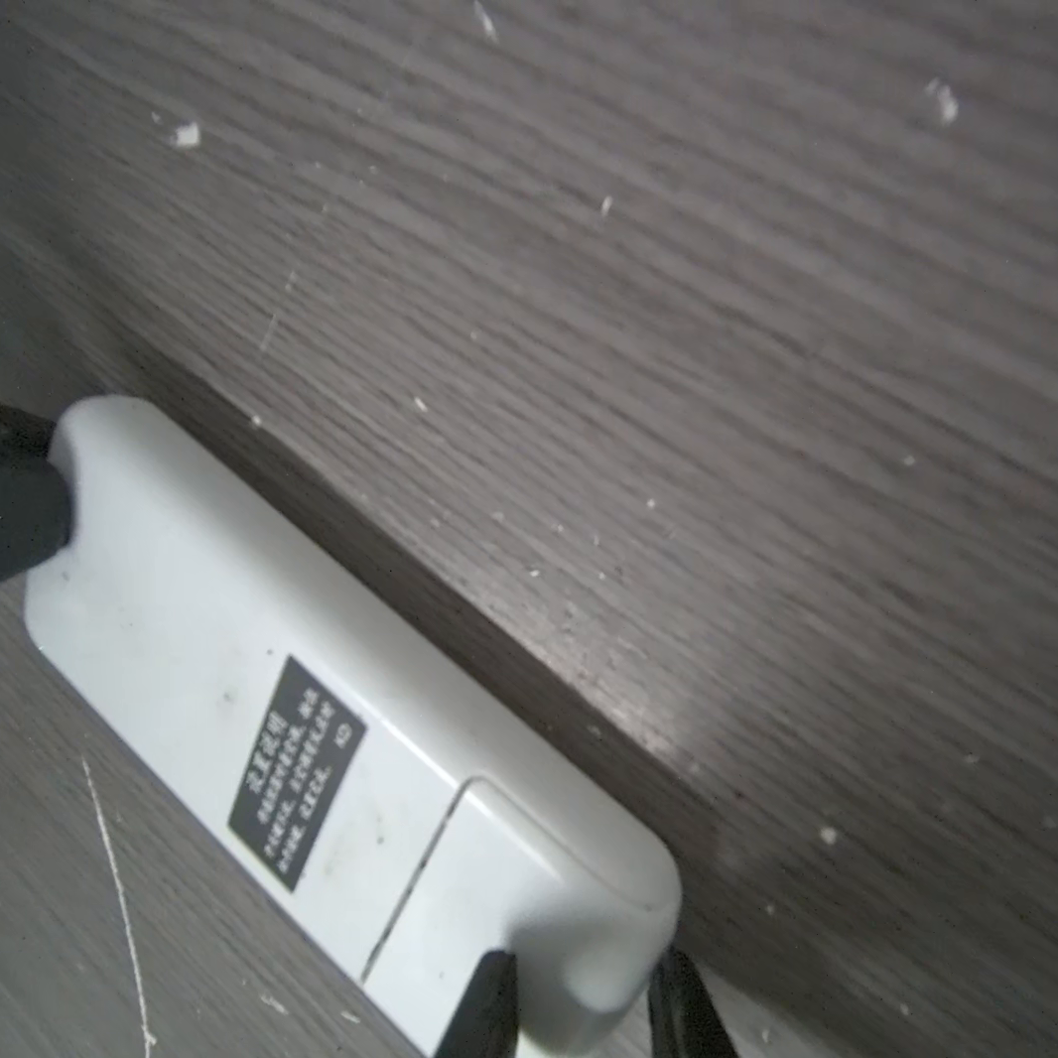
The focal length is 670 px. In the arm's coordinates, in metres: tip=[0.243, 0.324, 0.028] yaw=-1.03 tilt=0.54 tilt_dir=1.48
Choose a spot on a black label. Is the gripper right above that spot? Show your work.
Black label: at (296, 762)
Going straight down, the gripper lands at: (583, 985)
Offset right in the picture ≈ -0.047 m
Offset up in the picture ≈ 0.026 m
Picture right, in the arm's axes = (cos(yaw), sin(yaw)) = (cos(-1.03), sin(-1.03)) = (0.515, -0.857)
Picture up, in the arm's axes = (-sin(yaw), cos(yaw)) = (0.857, 0.515)
Move = offset right · picture right + offset up · picture up = -0.047 · (0.515, -0.857) + 0.026 · (0.857, 0.515) = (-0.002, 0.054) m
Goal = tip + move = (0.243, 0.324) + (-0.002, 0.054) = (0.241, 0.378) m
Length of the move = √((-0.002)² + 0.054²) = 0.054 m
Lined up (within 0.02 m)? 0.054 ≥ 0.02, so no
